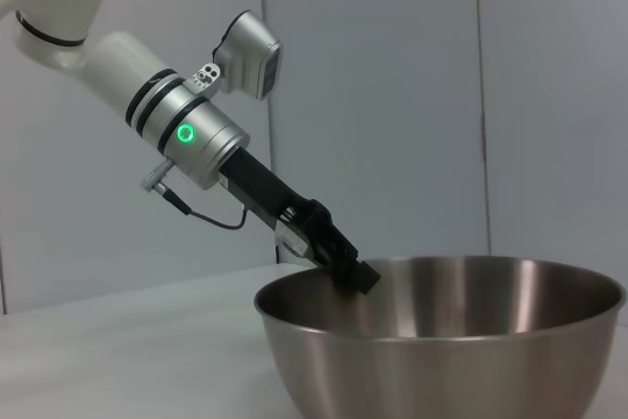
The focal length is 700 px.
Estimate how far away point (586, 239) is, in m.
0.671
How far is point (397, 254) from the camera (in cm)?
87.3
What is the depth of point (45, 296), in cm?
88.1
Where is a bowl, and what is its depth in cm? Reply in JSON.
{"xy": [466, 364], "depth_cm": 35.5}
